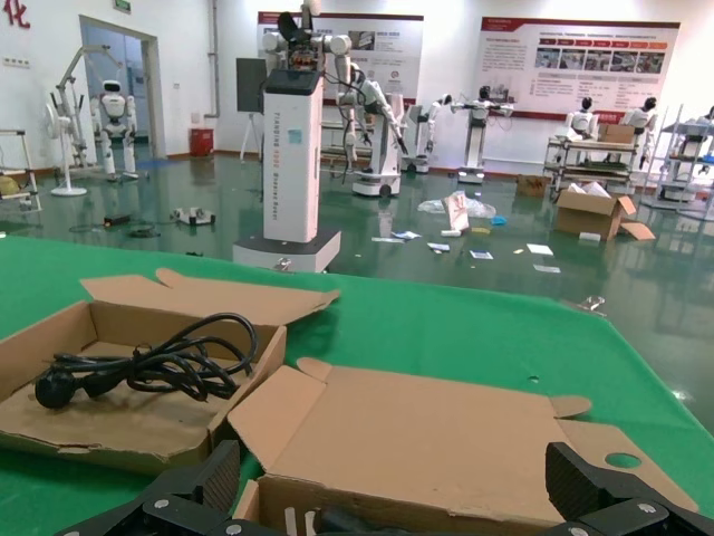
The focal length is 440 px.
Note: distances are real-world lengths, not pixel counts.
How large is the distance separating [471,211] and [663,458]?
15.166 feet

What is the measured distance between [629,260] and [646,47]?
392.3 cm

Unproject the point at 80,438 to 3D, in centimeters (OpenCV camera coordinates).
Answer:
(-24.2, 14.6, 37.6)

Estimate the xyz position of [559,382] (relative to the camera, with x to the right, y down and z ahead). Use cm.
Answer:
(23.7, 13.3, 51.6)

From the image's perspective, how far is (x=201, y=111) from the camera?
6.72 metres

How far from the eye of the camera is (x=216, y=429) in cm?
32.8

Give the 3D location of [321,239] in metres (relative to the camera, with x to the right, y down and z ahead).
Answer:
(-0.239, -0.198, 2.794)

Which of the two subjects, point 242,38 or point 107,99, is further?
point 242,38

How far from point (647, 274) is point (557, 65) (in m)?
3.95

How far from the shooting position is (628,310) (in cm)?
273.9

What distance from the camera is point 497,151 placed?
649.6 centimetres

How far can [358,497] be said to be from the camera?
11.04 inches

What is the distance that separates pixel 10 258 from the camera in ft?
2.53

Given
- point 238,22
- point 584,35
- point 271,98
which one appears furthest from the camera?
point 238,22

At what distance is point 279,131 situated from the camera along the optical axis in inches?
97.20

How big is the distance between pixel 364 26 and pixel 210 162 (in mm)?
3166

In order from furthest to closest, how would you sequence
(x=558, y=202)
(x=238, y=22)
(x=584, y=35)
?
1. (x=238, y=22)
2. (x=584, y=35)
3. (x=558, y=202)

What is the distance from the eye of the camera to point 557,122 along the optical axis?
245.76 inches

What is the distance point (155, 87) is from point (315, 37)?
448.4cm

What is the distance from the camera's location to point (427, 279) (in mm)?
3011

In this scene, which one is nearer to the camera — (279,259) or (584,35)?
(279,259)

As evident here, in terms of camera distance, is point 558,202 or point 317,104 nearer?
point 317,104

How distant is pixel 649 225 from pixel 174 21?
6.71 meters
